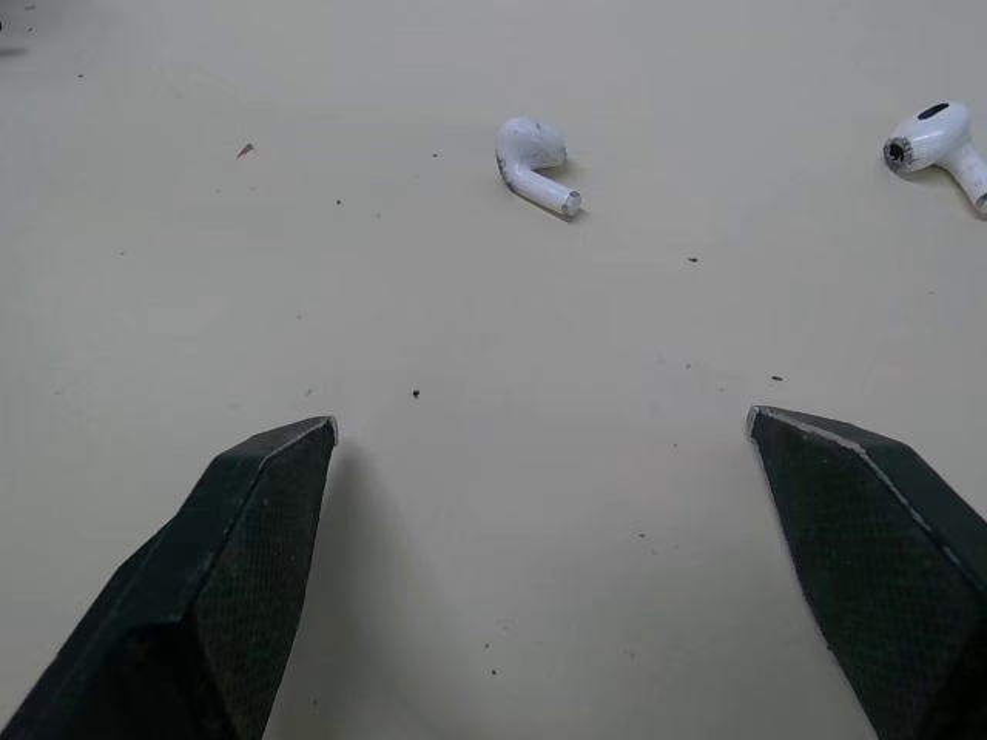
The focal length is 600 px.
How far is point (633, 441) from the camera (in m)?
0.10
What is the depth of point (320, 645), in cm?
9.0
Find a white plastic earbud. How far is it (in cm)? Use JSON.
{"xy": [529, 145], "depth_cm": 13.3}
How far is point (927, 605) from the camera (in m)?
0.06
